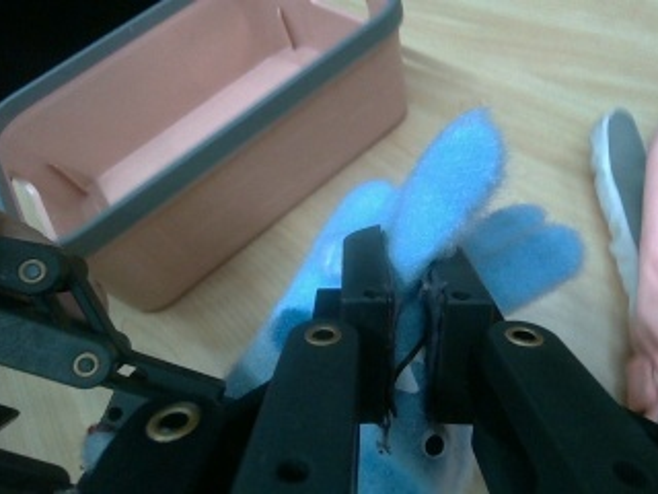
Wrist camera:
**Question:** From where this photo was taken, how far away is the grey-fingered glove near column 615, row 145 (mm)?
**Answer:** approximately 229 mm

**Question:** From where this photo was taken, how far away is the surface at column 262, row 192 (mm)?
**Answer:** approximately 283 mm

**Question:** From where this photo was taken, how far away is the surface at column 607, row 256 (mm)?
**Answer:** approximately 228 mm

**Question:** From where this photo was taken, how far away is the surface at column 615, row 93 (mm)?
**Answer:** approximately 288 mm

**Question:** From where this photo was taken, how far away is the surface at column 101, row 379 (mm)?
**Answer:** approximately 82 mm

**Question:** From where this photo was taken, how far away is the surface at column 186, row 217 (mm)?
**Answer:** approximately 258 mm

